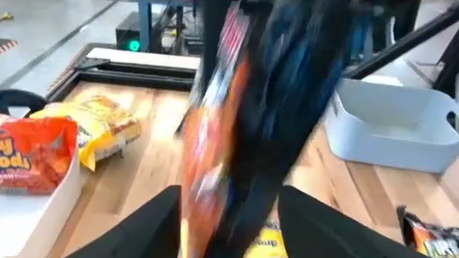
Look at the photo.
Q: Would sliding the red-orange packet located at 15,152 leftward in the image start closing the horizontal gap to the yellow packet located at 110,129?
A: No
Q: After a horizontal flip of the picture, which one should I tell a viewer is the leftmost, the yellow packet located at 110,129 or the red-orange packet located at 15,152?
A: The yellow packet
